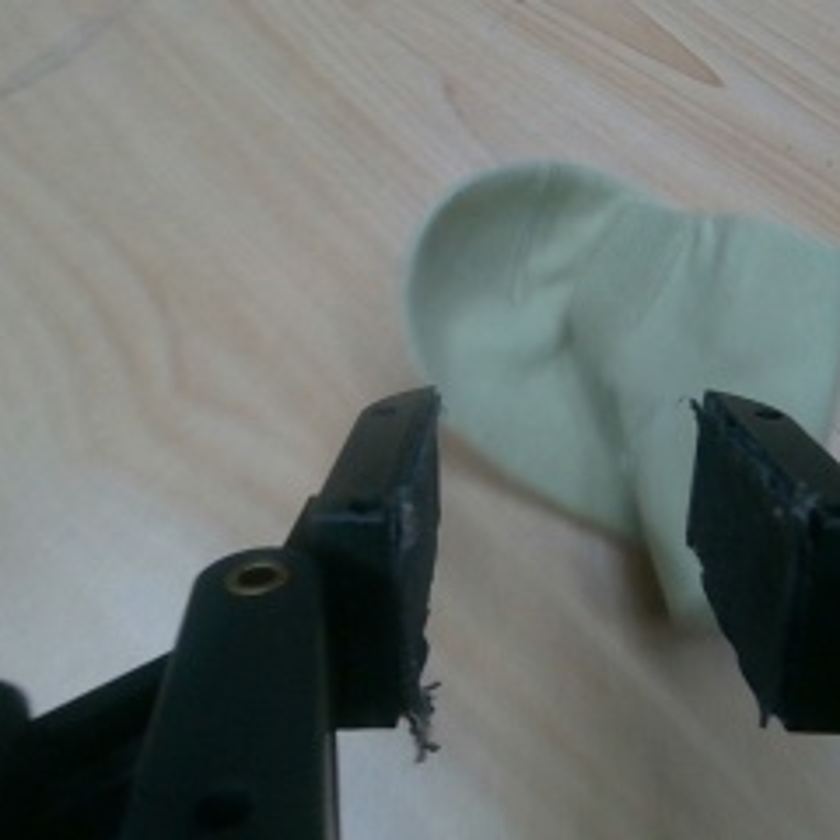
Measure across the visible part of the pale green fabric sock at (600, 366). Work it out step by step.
Real span ≈ 7.1 cm
Endpoints: (525, 485), (698, 213)
Span in the image = √((698 - 525)² + (485 - 213)²) = 322 px
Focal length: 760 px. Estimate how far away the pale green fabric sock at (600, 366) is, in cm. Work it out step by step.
Depth = focal length · real span / span in the image = 760 · 7.1 / 322 = 16.8 cm
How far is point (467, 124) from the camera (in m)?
0.21
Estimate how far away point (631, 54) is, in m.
0.21
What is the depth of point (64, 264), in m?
0.20
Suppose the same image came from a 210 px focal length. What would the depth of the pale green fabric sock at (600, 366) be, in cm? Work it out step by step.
Depth = focal length · real span / span in the image = 210 · 7.1 / 322 = 4.6 cm
